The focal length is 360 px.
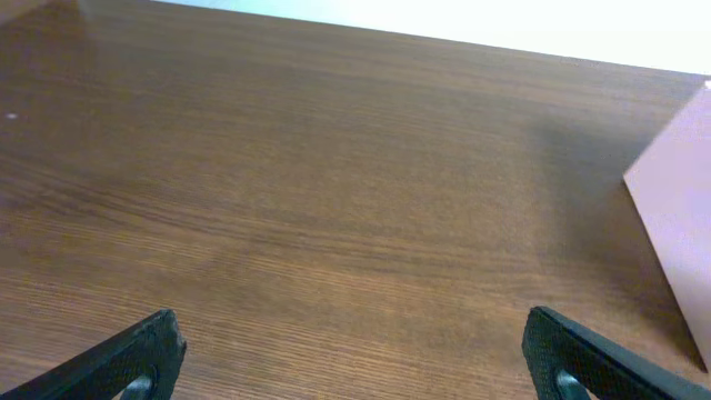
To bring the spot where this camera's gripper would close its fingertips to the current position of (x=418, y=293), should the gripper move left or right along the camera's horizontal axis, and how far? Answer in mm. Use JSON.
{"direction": "right", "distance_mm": 43}

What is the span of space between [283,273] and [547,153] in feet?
0.943

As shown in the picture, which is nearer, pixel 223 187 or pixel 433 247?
pixel 433 247

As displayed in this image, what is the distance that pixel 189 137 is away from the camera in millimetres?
348

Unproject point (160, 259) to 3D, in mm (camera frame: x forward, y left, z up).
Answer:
(255, 141, -42)

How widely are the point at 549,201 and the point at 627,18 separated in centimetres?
35.8

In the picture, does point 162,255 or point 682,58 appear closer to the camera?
point 162,255

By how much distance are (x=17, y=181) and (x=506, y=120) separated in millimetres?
467

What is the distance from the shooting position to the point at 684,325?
0.247m

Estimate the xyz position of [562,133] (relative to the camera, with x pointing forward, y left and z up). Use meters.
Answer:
(0.393, -0.224, 0.074)

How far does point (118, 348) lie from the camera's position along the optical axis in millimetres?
72

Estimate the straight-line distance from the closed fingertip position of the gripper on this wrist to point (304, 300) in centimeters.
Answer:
15.4

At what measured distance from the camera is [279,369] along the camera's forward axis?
0.211 meters

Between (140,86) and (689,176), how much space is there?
1.732 feet

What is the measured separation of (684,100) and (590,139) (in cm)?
19.5

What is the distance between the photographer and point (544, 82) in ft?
1.542

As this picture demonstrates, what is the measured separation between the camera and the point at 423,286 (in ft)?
0.835

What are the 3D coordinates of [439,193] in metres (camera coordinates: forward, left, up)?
(0.318, -0.072, 0.006)

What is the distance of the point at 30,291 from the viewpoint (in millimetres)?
232

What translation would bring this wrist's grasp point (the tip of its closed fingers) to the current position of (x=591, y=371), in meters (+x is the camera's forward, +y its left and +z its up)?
(-0.025, -0.047, 0.000)

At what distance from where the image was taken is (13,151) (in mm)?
319

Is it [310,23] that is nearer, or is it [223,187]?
[223,187]

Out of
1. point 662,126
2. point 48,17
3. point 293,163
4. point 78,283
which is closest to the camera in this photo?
point 78,283

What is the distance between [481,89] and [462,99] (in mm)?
38

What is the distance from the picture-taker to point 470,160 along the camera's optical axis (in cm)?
35.2

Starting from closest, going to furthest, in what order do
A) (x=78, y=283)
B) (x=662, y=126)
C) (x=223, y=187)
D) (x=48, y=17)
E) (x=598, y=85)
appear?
1. (x=78, y=283)
2. (x=223, y=187)
3. (x=662, y=126)
4. (x=598, y=85)
5. (x=48, y=17)

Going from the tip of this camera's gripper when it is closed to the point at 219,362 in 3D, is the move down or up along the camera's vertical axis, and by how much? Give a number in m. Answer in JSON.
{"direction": "down", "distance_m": 0.062}
